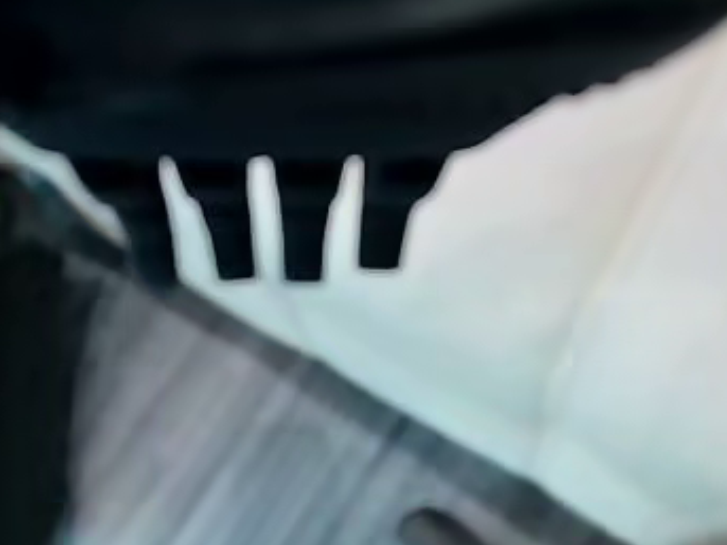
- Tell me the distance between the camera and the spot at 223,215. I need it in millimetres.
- 103mm
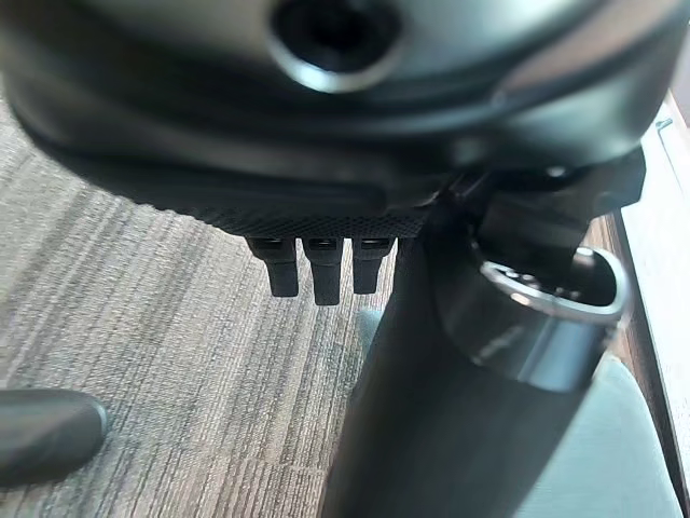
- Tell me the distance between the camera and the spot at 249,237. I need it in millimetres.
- 100mm
